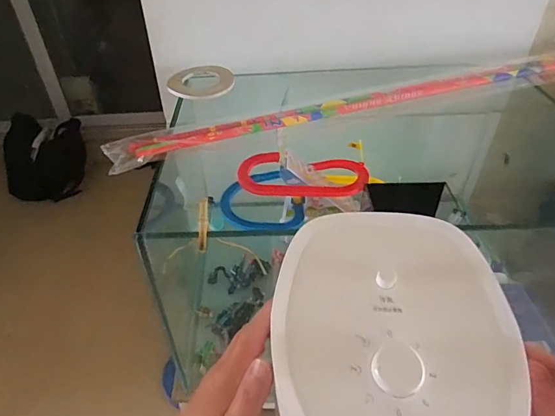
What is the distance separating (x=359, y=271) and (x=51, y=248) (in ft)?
7.48

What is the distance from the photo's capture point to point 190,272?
807 millimetres

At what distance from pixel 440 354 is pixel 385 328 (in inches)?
1.38

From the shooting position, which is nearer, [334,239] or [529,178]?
[334,239]

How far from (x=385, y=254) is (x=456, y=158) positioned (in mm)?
791

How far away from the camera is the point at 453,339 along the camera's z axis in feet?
0.91

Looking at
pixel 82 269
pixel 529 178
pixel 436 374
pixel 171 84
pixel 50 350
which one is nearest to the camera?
pixel 436 374

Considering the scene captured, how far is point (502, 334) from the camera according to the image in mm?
277

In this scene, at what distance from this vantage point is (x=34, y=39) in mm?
2156

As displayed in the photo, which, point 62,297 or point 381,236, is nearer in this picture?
point 381,236

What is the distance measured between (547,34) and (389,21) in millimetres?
343

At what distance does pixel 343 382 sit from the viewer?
268 mm

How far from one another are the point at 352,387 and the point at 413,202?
0.60 metres

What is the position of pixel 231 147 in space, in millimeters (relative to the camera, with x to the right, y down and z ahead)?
(-119, -154, 1004)

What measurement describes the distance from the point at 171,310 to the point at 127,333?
47.56 inches

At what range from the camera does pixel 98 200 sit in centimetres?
225.5

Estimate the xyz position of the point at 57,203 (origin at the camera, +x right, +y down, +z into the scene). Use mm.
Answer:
(-1279, -28, 2271)

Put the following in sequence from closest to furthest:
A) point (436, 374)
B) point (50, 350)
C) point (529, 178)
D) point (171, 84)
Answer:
point (436, 374), point (171, 84), point (529, 178), point (50, 350)

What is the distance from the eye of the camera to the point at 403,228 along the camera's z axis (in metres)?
0.31

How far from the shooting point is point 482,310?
0.28 meters

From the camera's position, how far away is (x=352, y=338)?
28.1 centimetres

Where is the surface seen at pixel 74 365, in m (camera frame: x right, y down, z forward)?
(-0.855, 0.655, 1.703)

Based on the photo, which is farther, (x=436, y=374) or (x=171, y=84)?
(x=171, y=84)
